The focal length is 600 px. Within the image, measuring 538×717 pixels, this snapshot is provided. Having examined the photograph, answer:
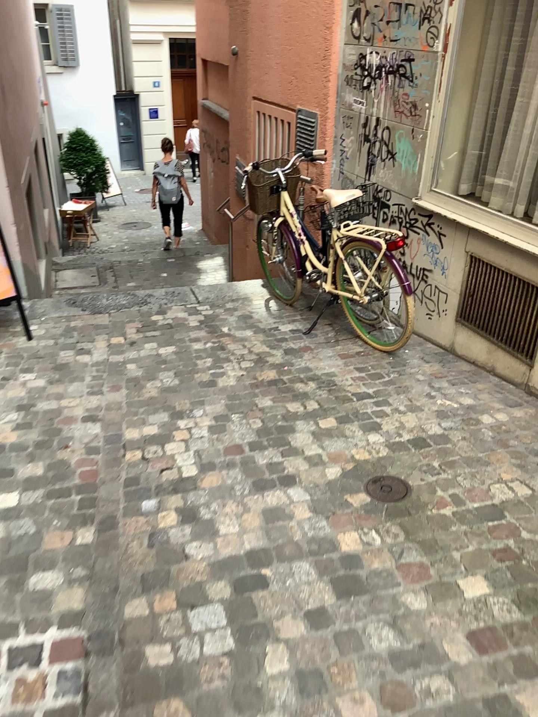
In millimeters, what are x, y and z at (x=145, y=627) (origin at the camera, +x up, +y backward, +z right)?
(-829, -1786, -366)

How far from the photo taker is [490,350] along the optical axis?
130 inches

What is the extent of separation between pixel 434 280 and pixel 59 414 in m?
2.28

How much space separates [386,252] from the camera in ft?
11.0

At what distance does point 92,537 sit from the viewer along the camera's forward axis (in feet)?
7.07

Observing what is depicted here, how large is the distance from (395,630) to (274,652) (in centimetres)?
36

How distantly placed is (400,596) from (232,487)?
32.4 inches

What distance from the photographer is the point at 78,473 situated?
2523mm

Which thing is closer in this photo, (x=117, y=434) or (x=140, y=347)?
(x=117, y=434)

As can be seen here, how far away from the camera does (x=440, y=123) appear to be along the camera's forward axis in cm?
357

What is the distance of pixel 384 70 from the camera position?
12.2ft

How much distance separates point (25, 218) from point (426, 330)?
10.0 feet

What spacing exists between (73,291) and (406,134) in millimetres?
2856

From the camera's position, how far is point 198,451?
2682mm

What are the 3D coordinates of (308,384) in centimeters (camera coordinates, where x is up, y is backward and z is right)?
(-18, -328, 22)

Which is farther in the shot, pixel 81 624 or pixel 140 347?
pixel 140 347

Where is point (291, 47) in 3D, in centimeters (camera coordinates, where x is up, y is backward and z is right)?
(225, -442, 17)

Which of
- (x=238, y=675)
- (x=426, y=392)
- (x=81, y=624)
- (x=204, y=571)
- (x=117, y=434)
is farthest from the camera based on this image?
(x=426, y=392)

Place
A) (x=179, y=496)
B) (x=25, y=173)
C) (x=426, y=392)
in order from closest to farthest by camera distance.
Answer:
(x=179, y=496)
(x=426, y=392)
(x=25, y=173)

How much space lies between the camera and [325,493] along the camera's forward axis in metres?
2.37

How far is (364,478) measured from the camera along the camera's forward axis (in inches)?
96.3

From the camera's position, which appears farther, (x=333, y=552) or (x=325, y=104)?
(x=325, y=104)

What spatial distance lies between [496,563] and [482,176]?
2331mm
